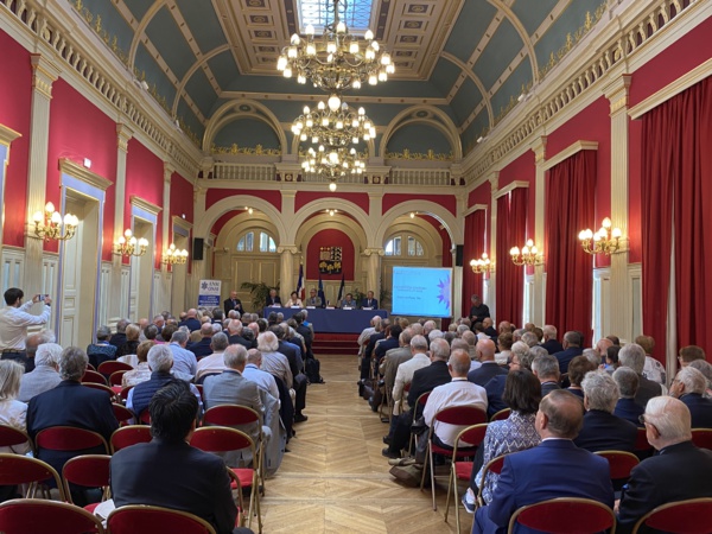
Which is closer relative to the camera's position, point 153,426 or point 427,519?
point 153,426

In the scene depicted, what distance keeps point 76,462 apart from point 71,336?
24.8 ft

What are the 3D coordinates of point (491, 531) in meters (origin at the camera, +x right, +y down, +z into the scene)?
(0.61, 1.18, 2.74)

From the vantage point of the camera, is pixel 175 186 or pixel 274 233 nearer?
pixel 175 186

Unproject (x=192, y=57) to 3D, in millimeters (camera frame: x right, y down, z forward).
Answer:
(-3770, -4840, 14172)

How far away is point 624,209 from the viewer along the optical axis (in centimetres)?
817

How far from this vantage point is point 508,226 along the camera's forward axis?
13297mm

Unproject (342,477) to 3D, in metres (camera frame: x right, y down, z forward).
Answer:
(-0.12, 1.86, 5.41)

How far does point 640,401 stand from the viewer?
445cm

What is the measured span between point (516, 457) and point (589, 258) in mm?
7190

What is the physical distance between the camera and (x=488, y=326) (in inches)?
462

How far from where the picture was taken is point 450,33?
13977 millimetres

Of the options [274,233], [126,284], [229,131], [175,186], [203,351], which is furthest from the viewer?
[274,233]

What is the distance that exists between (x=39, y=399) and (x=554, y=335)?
21.1ft

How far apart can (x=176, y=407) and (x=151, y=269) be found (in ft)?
37.8

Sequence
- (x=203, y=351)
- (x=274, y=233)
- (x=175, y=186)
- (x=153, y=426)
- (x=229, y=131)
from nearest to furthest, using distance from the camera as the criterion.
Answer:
(x=153, y=426) → (x=203, y=351) → (x=175, y=186) → (x=229, y=131) → (x=274, y=233)

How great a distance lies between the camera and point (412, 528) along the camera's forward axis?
428cm

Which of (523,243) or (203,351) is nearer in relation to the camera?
(203,351)

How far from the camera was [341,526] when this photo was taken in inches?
168

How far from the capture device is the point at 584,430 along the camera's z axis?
3.38 m

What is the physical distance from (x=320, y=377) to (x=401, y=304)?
580cm

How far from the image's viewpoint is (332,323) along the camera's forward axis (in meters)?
15.4

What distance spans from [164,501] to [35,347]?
4.07 m
